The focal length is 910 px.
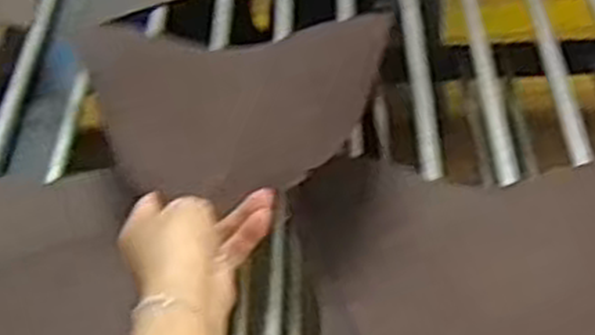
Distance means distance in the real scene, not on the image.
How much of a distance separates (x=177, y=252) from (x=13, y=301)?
0.18 metres

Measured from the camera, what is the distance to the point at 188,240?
506 millimetres

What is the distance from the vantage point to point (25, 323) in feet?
1.98

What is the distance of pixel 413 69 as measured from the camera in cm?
77.1

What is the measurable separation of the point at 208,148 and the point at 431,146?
0.580 ft

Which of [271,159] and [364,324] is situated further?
[271,159]

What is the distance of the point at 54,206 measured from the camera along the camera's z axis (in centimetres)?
67.1

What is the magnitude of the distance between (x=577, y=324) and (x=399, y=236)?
0.13 metres

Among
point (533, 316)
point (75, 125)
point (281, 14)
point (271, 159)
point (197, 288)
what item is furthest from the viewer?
point (281, 14)

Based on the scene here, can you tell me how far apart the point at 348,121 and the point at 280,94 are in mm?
60

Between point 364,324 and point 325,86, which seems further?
point 325,86

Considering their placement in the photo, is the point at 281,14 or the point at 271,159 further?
the point at 281,14

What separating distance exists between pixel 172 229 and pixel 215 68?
0.24 m

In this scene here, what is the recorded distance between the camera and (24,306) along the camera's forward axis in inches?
24.05

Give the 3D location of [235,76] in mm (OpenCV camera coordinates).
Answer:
(-49, -72, 716)

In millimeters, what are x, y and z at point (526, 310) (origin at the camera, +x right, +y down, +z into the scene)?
(142, 89, 574)

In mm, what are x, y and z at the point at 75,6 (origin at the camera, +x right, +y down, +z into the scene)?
(-210, -153, 852)

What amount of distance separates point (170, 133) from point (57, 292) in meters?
0.14

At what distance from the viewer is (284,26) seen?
816 millimetres

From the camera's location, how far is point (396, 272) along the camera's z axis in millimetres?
603

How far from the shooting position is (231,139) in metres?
0.66

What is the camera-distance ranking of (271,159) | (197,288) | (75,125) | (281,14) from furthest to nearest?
(281,14) > (75,125) > (271,159) > (197,288)

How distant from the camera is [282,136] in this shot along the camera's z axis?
665 millimetres
